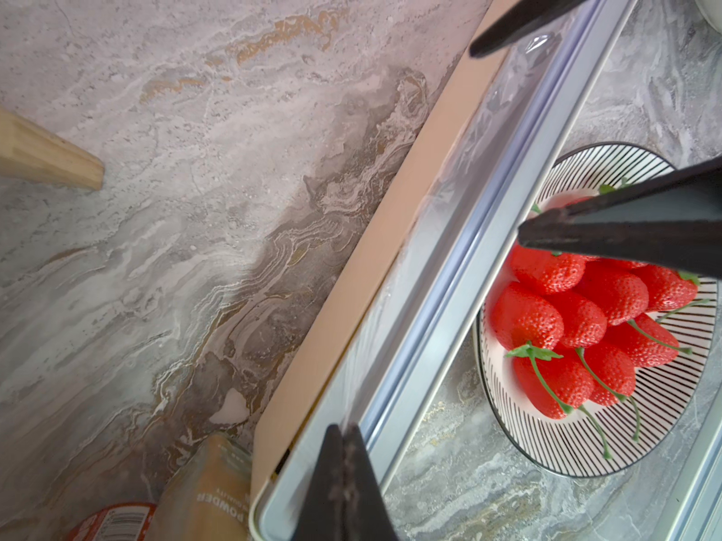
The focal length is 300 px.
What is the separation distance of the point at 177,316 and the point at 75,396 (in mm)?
61

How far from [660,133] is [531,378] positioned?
22.8 centimetres

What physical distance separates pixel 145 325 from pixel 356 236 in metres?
0.126

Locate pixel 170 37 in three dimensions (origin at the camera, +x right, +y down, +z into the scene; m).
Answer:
(-0.099, -0.113, 0.149)

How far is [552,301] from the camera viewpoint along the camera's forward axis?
20.5 cm

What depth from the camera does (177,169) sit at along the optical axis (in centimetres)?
15.5

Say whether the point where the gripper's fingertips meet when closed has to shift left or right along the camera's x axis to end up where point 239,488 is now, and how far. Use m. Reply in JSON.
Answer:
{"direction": "left", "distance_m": 0.053}

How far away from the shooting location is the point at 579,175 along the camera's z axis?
20.5 centimetres

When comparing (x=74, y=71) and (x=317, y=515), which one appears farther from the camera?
(x=74, y=71)

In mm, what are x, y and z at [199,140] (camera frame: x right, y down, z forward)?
(-87, -65, 157)

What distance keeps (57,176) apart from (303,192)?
10.8 centimetres

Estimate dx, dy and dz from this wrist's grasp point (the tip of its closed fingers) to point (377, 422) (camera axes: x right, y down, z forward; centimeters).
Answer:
(1.2, 1.1, 3.3)

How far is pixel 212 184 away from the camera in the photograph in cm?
16.1

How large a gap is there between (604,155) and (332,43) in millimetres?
179

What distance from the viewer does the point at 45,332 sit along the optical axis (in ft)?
0.464

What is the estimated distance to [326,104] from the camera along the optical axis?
17.7 centimetres

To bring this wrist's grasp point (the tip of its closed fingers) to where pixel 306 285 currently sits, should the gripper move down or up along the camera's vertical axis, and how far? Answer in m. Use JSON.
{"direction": "up", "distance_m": 0.041}

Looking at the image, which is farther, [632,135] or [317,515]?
[632,135]

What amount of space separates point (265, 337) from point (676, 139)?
365 millimetres

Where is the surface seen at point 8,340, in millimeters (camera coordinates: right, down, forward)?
(-171, 32, 137)

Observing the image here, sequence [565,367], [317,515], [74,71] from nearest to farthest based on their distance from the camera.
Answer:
[317,515]
[74,71]
[565,367]

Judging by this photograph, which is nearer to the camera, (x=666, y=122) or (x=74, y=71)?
(x=74, y=71)

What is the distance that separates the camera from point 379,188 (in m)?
0.191

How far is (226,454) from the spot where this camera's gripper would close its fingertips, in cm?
10.1

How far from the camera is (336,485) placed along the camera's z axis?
70mm

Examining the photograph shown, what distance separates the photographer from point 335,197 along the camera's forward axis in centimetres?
18.3

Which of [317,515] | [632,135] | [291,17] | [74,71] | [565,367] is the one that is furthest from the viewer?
[632,135]
